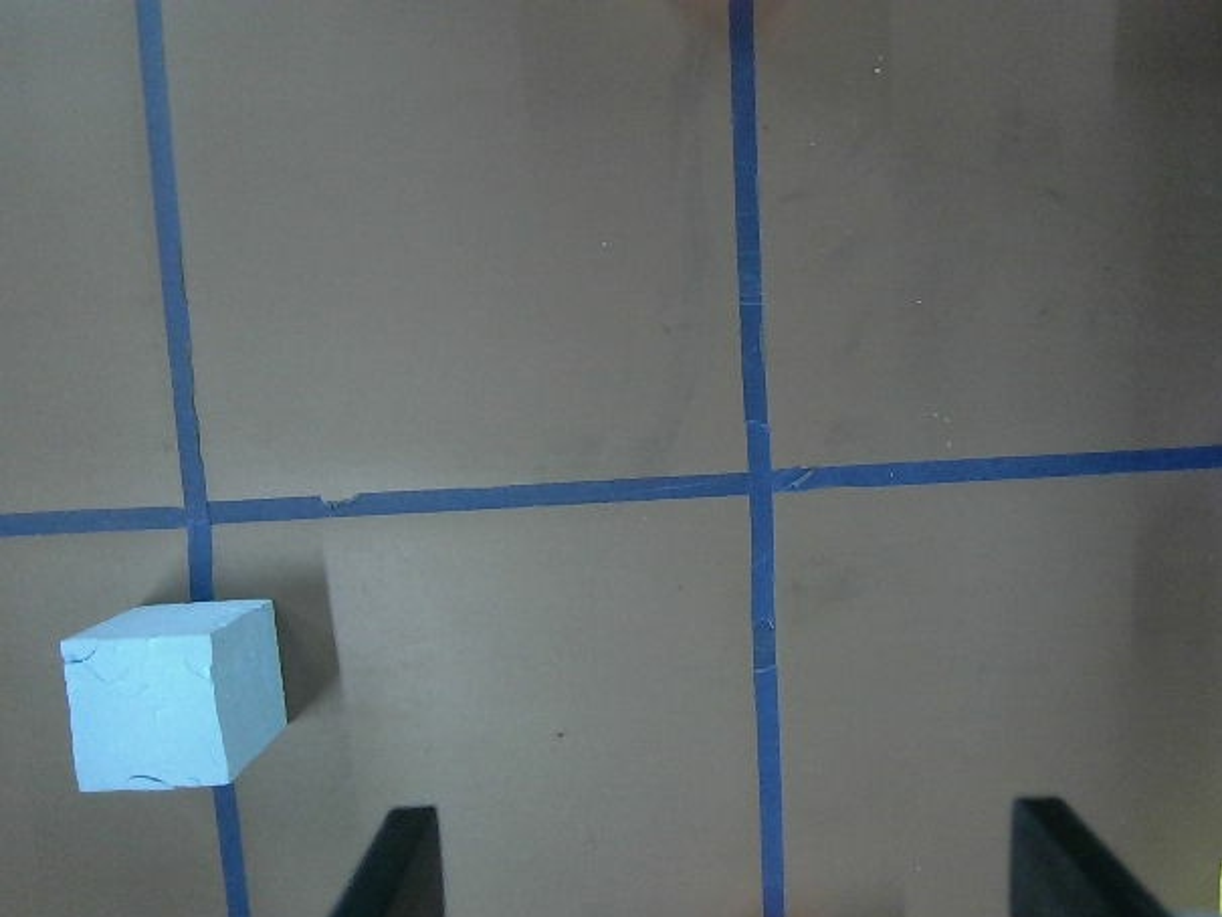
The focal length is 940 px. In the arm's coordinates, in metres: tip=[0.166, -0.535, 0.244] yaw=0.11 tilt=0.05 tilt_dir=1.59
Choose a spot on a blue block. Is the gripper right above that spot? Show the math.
Blue block: at (172, 685)
Where the gripper would land: (677, 583)
Error right in the image ≈ -0.192 m
Error up in the image ≈ -0.023 m
Image right, in the arm's axes = (cos(yaw), sin(yaw)) = (cos(0.11), sin(0.11)) = (0.994, 0.110)
Image up, in the arm's axes = (-sin(yaw), cos(yaw)) = (-0.110, 0.994)
Move = error right × image right + error up × image up = -0.192 × (0.994, 0.110) + (-0.023) × (-0.110, 0.994) = (-0.188, -0.044) m
Goal = tip + move = (0.166, -0.535) + (-0.188, -0.044) = (-0.022, -0.579) m
Distance to move = √((-0.188)² + (-0.044)²) = 0.193 m
Lined up (within 0.02 m)? 0.193 ≥ 0.02, so no
